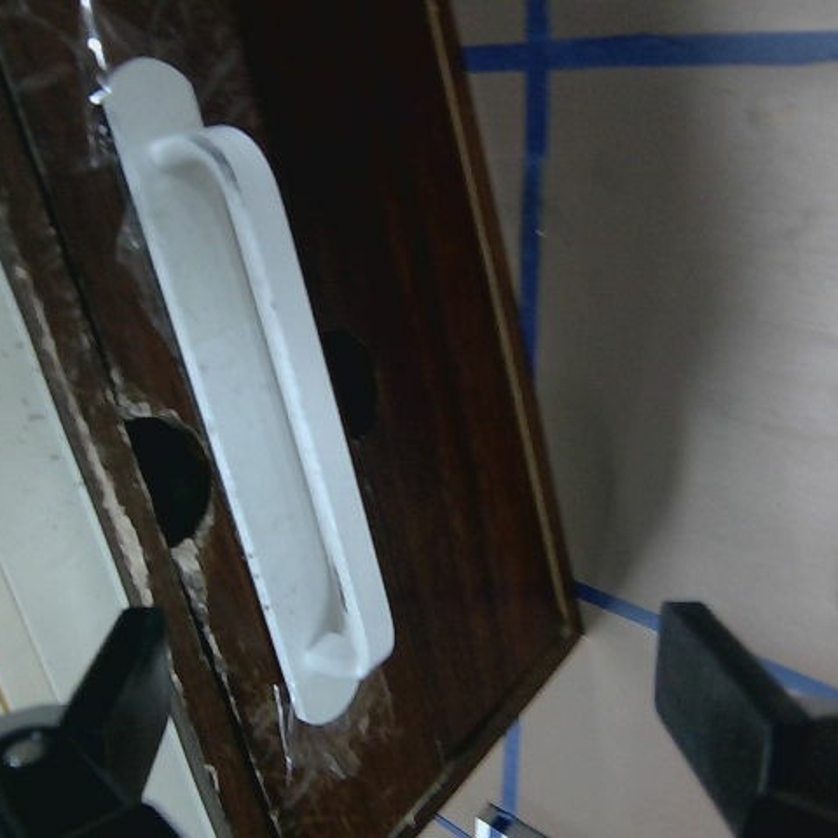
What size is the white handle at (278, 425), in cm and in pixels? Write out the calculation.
True size: about 18.6 cm
Opposite edges: (164, 65), (359, 681)
Size in pixels = sqrt((359 - 164)^2 + (681 - 65)^2) = 646 px
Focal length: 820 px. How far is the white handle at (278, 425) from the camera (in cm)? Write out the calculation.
Depth = focal length * true size / size in pixels = 820 * 18.6 / 646 = 23.6 cm
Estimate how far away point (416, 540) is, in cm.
31.0
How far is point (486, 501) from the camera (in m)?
0.342
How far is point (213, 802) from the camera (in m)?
0.243
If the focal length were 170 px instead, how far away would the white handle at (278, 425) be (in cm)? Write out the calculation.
Depth = focal length * true size / size in pixels = 170 * 18.6 / 646 = 4.9 cm
